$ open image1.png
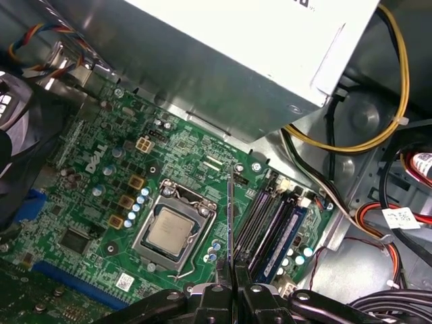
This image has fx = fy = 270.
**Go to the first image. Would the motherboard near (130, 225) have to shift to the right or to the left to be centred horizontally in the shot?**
Right

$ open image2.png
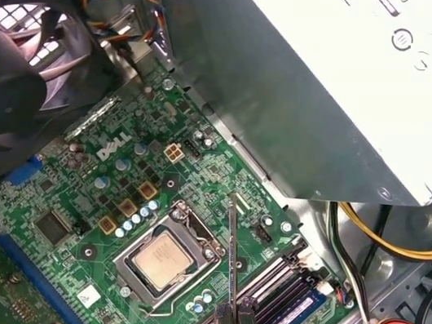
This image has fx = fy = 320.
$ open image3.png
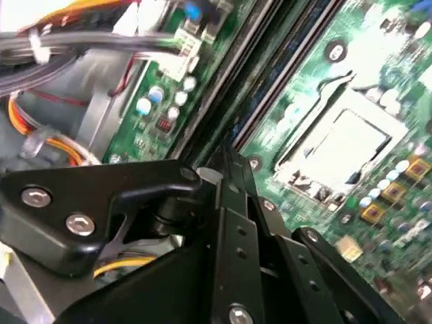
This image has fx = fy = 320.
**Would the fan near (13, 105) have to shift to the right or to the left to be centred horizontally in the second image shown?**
Right

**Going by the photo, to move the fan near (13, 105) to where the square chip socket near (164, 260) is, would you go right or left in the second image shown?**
Right

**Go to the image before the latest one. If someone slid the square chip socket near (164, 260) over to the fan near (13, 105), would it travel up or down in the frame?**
Up

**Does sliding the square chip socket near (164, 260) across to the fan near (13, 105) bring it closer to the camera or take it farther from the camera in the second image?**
Closer

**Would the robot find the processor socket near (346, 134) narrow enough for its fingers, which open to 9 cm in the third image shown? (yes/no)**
Yes

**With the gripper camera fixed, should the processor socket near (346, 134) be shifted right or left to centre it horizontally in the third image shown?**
Left

